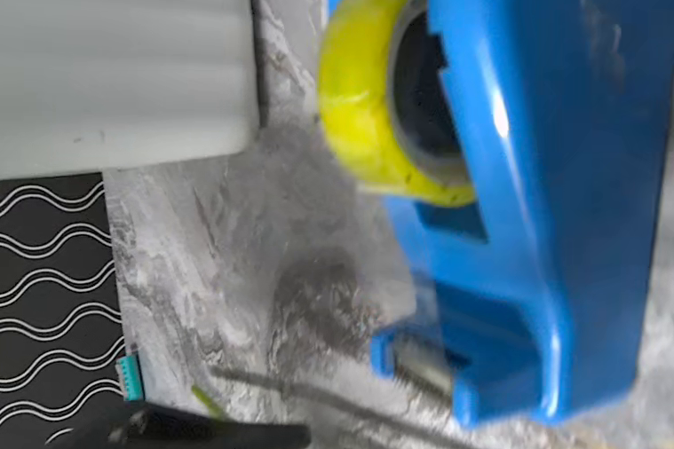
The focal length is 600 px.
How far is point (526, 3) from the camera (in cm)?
9.6
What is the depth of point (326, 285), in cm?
24.9
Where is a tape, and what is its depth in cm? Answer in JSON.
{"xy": [372, 112], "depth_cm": 10.4}
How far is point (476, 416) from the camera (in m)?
0.12
